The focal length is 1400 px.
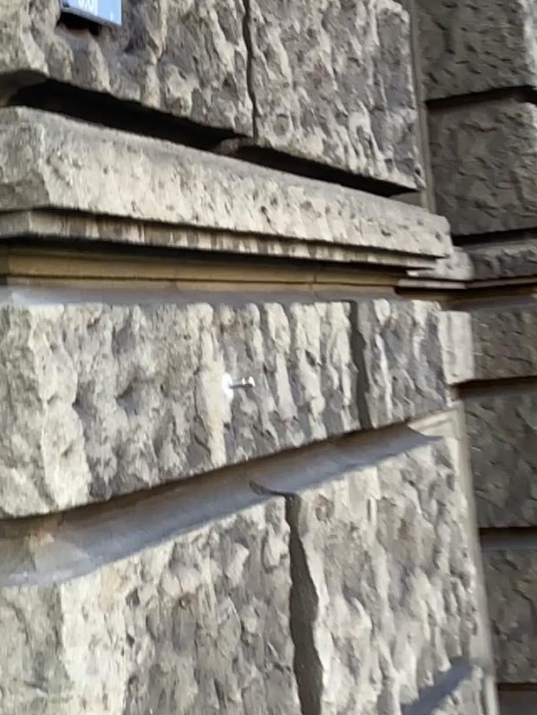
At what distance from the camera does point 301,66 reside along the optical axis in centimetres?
251

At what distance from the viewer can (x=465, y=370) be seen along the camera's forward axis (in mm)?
4758

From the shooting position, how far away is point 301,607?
7.43 feet

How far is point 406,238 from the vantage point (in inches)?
119

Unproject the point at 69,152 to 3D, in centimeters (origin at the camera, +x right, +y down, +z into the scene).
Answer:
(-25, -25, 171)

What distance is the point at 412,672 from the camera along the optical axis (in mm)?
2802

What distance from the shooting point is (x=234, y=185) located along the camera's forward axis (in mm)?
2115

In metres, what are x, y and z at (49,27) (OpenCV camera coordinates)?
(-0.26, -0.40, 1.65)

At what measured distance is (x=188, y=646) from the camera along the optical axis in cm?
187

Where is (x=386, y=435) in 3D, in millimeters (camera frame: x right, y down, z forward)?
(237, 155, 2880)

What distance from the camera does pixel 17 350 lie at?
5.20 feet

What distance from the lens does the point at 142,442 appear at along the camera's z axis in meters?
1.82
